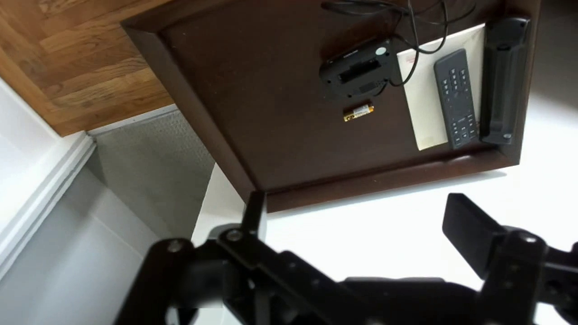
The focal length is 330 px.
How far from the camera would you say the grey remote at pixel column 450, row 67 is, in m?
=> 0.445 meters.
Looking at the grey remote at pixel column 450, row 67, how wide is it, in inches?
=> I'd put it at 1.9 inches.
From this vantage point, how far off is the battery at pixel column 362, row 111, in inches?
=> Approximately 20.8 inches.
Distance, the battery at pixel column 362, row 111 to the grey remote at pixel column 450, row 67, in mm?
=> Best guess: 139 millimeters.
